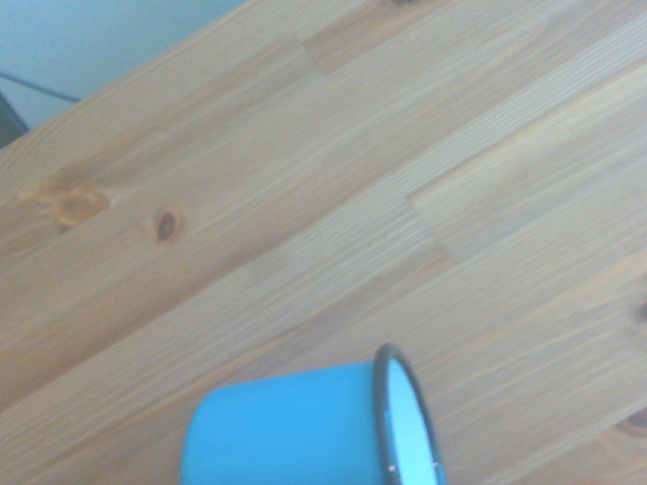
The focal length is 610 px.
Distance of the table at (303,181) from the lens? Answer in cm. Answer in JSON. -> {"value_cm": 33.4}
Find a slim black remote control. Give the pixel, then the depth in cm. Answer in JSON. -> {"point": null, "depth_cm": null}
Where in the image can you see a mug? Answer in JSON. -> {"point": [293, 430]}
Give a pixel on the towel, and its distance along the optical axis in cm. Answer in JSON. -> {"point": null, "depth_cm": null}
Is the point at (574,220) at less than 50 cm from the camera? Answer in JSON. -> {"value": true}
